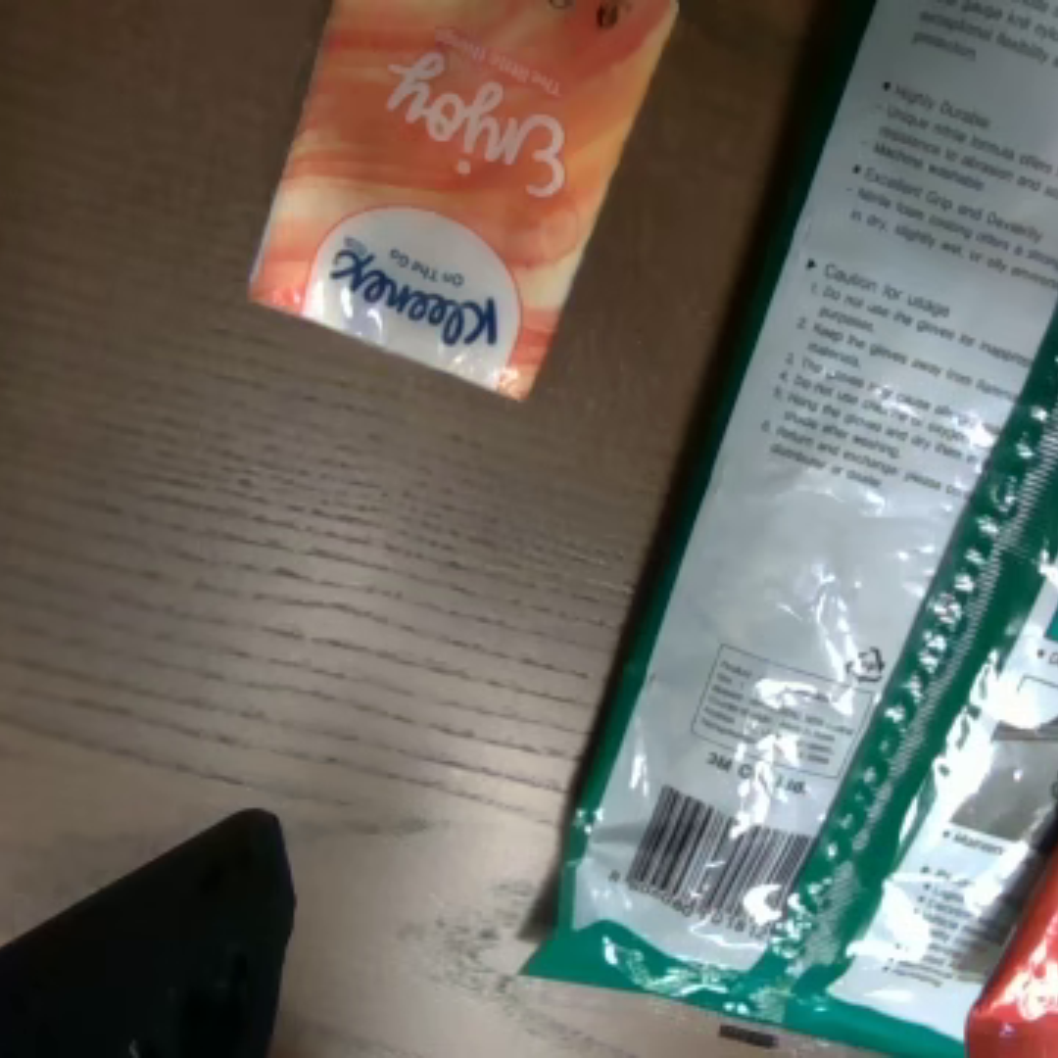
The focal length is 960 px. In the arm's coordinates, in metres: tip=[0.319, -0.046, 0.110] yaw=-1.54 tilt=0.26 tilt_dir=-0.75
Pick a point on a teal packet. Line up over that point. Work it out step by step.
Teal packet: at (980, 454)
Going straight down, the gripper lands at: (570, 535)
Gap right in the image ≈ 0.078 m
Gap up in the image ≈ 0.023 m
Image right, in the arm's axes = (cos(yaw), sin(yaw)) = (cos(-1.54), sin(-1.54)) = (0.031, -1.000)
Image up, in the arm's axes = (-sin(yaw), cos(yaw)) = (1.000, 0.031)
Move = gap right · image right + gap up · image up = 0.078 · (0.031, -1.000) + 0.023 · (1.000, 0.031) = (0.025, -0.077) m
Target = tip + move = (0.319, -0.046) + (0.025, -0.077) = (0.344, -0.123) m
Distance to move = √(0.025² + (-0.077)²) = 0.081 m
Lined up before moving (within 0.02 m)? 0.081 ≥ 0.02, so no
